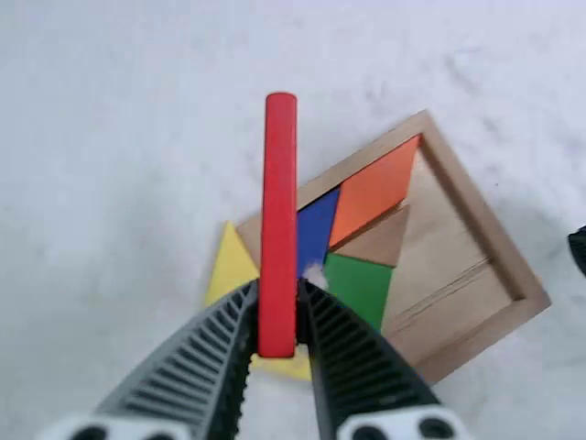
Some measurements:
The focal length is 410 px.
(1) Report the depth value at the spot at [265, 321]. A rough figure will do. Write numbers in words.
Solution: four inches
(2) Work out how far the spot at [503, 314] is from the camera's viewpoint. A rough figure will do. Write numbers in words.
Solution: nine inches
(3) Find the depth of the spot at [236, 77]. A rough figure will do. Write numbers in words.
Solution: nine inches
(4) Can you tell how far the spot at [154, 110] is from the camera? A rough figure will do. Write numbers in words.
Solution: nine inches
